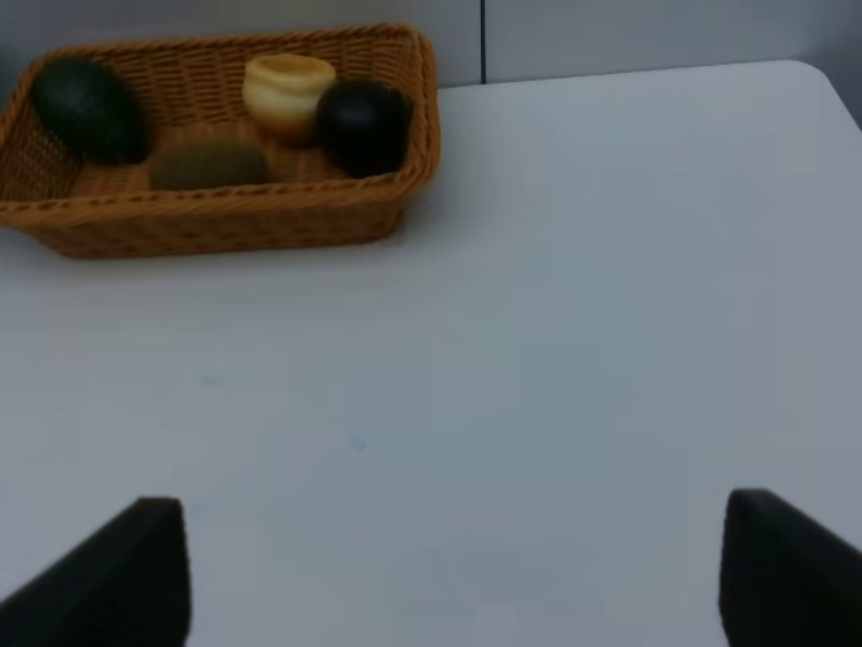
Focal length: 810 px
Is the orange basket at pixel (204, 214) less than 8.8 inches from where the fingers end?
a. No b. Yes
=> a
